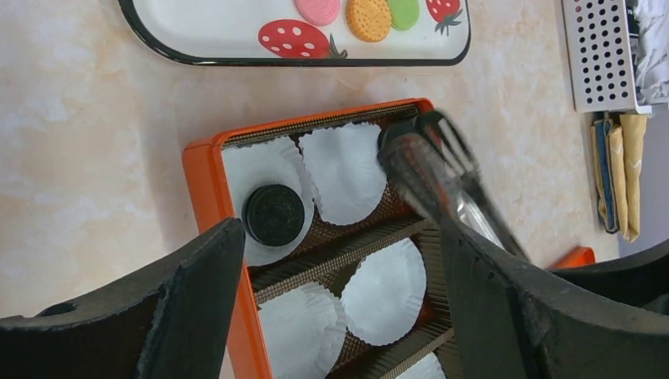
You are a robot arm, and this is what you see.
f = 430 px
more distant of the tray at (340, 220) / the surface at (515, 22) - The surface at (515, 22).
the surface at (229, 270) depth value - 13.4 cm.
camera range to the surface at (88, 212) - 26.3 cm.
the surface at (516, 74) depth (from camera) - 55.1 cm.
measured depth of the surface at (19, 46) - 24.3 cm.
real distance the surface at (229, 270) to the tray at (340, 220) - 23.0 cm.
